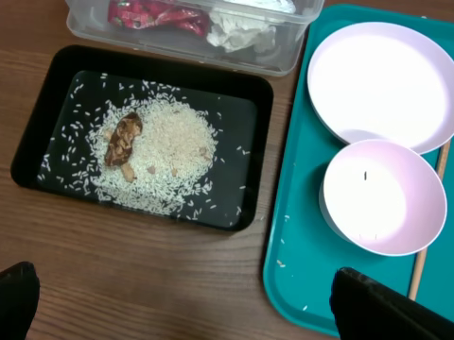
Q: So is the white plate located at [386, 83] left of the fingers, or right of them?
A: right
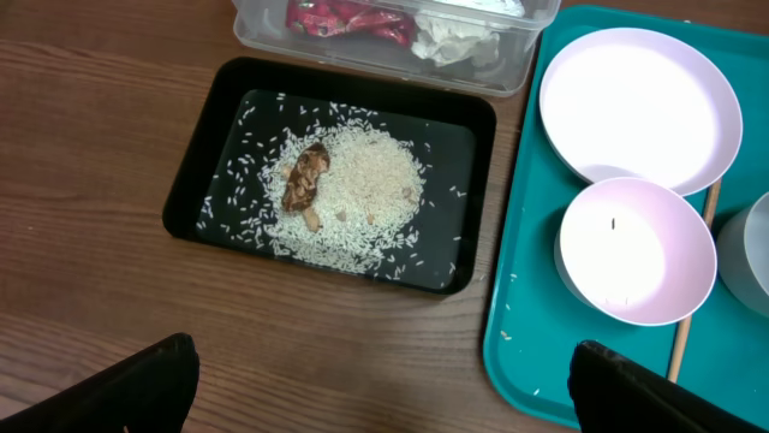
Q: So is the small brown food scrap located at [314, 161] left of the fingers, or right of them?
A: left
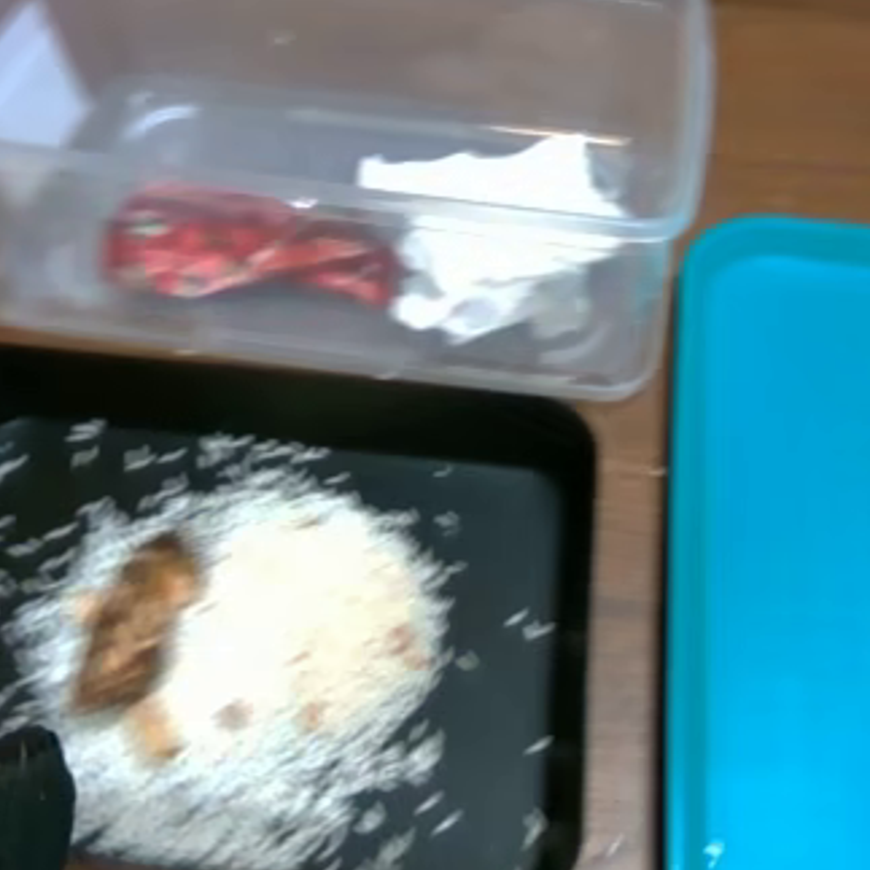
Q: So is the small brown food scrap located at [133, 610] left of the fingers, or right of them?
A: left
